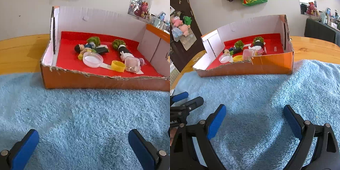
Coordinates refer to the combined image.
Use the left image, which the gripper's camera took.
depth of the cardboard box at pixel (100,82)
In cm, please. Leave out the unit. -> 14.7
depth of the desk at pixel (12,54)
In cm, please. Leave out the unit. -> 24.3
depth of the blue towel at pixel (83,117)
In cm, please. Leave out the unit. -> 13.1
depth of the spot at (71,114)
In cm, please. Leave out the unit. -> 13.2
depth of the spot at (86,24)
In cm, please. Leave out the unit. -> 27.7
depth of the yellow cap at pixel (118,66)
In cm, please. Leave out the unit. -> 20.3
What's the distance from my viewpoint to the spot at (87,30)? In cm, please. Leave out the unit. -> 29.0
